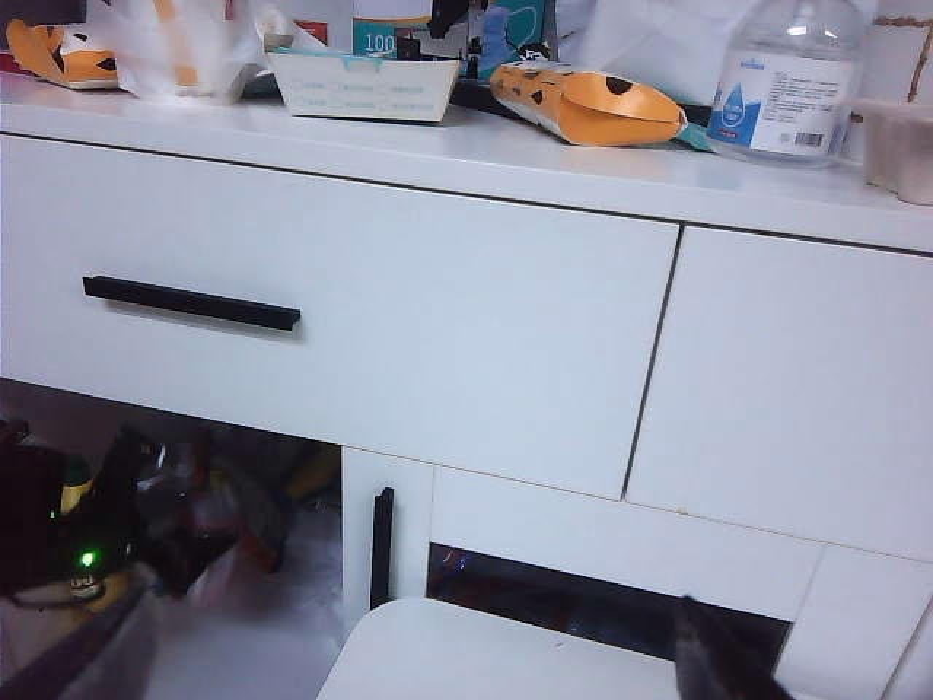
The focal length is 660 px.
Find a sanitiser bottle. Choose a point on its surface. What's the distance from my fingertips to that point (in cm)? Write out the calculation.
Where the fingertips would meet: pixel (413, 606), depth ≈ 9.6 cm
Sanitiser bottle: pixel (789, 79), depth ≈ 40.0 cm
Forward = object depth - fingertip depth = 40.0 - 9.6 = 30.4 cm
Right of the fingertips ≈ 19.8 cm
Down from the fingertips ≈ -19.8 cm
Distance = sqrt(forward^2 + right^2 + down^2) = sqrt(30.4^2 + 19.8^2 + (-19.8)^2) = 41.3 cm
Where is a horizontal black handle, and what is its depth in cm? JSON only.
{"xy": [108, 288], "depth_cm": 44.2}
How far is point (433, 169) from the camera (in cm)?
37.5
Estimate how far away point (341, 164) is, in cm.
38.5
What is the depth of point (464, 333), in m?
0.411
